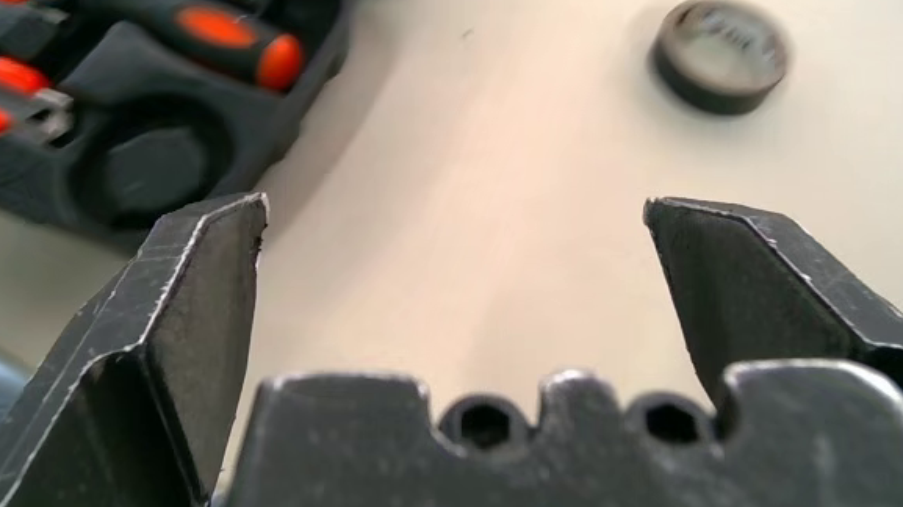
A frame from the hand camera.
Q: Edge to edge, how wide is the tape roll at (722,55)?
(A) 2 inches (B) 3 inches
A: A
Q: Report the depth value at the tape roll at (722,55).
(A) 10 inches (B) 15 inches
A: A
